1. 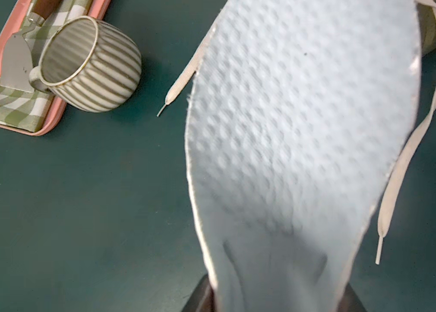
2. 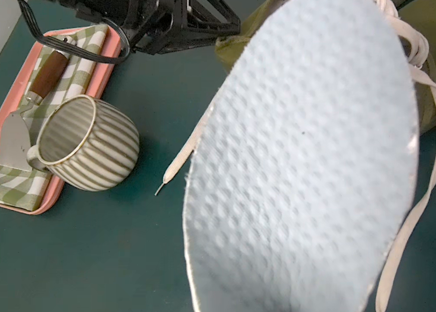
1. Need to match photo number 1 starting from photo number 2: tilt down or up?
down
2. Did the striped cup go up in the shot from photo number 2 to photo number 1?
yes
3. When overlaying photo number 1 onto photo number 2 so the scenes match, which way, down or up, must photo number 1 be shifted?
down
